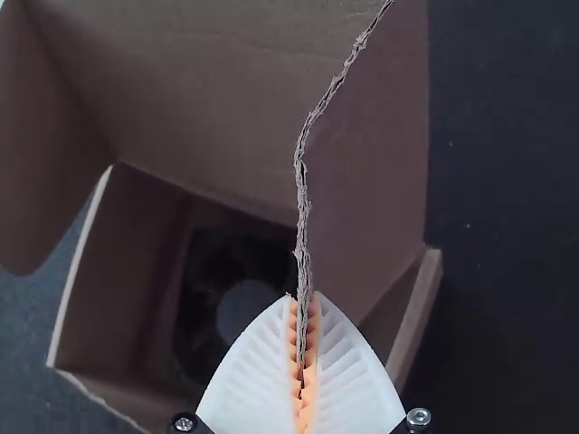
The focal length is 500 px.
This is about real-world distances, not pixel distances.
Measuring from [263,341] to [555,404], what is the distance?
20.3 centimetres

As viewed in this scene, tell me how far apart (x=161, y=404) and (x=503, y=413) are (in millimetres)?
199

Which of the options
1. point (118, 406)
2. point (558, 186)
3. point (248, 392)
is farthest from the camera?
point (558, 186)

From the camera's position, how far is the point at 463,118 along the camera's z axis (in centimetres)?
28.8

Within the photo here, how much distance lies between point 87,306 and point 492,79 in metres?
0.284

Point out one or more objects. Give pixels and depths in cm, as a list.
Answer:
- fan [226, 294]: 30.1 cm

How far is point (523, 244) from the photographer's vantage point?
26.0cm

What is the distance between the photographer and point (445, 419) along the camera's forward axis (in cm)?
25.2

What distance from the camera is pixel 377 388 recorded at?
11.0 centimetres

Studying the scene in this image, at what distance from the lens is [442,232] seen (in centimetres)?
27.7

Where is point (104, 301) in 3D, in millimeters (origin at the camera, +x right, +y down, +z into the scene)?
(-111, 43, 267)

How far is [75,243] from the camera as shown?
360 mm

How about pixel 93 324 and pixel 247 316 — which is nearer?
pixel 93 324

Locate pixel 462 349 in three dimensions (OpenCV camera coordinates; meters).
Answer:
(0.093, 0.068, 0.259)

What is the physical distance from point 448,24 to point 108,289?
28.1cm

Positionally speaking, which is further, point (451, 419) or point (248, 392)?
point (451, 419)

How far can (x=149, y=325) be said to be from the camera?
312mm

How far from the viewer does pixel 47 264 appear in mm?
365
